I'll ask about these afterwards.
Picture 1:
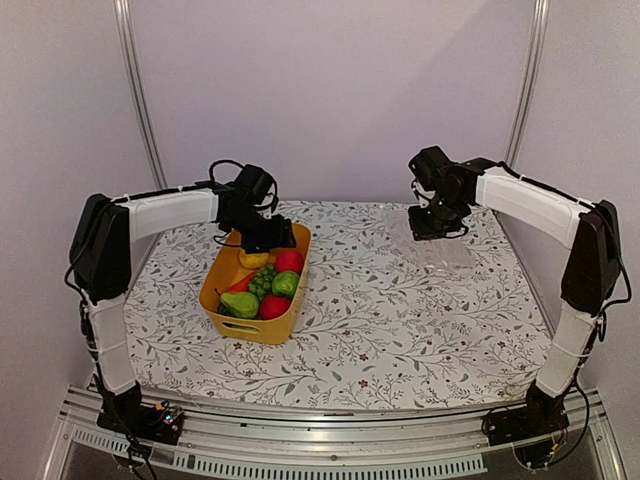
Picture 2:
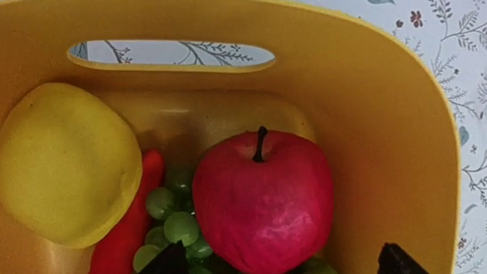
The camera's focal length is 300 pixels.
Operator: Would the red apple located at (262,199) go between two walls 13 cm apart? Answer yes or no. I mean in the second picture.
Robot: Yes
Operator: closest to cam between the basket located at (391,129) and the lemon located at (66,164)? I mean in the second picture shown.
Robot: The lemon
